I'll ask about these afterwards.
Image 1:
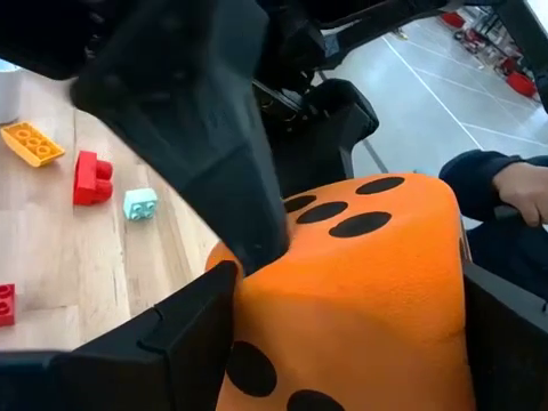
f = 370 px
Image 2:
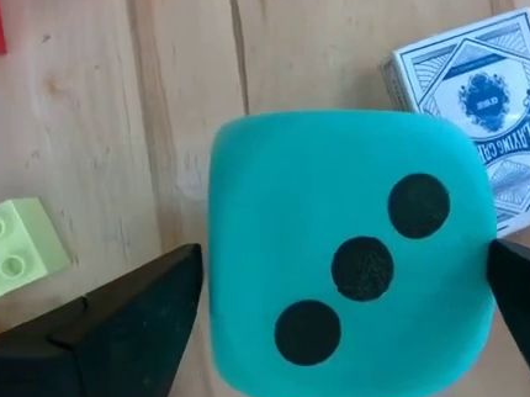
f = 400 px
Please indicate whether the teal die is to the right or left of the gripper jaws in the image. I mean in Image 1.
left
